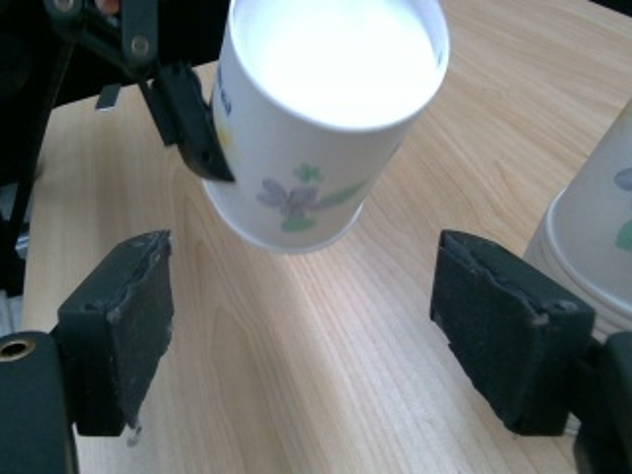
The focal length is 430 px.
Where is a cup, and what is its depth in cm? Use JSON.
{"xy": [330, 72], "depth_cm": 10.4}
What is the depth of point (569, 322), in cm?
6.4
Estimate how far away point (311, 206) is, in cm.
13.0
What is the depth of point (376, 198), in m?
0.311
